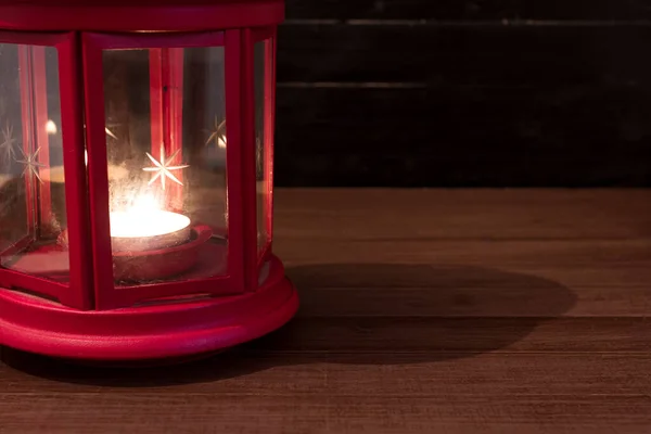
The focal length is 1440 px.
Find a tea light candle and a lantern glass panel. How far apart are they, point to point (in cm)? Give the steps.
Tea light candle: pixel (148, 228), depth ≈ 67.9 cm
Lantern glass panel: pixel (166, 162), depth ≈ 67.2 cm
Offset in the image plane ≈ 3.2 cm
Depth offset = 67.9 − 67.2 = 0.7 cm
Straight-line distance = √(offset in the image plane² + depth offset²) = √(3.2² + 0.7²) = 3.3 cm
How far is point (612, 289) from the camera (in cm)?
79.6
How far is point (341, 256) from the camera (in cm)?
85.8
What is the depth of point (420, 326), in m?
0.732
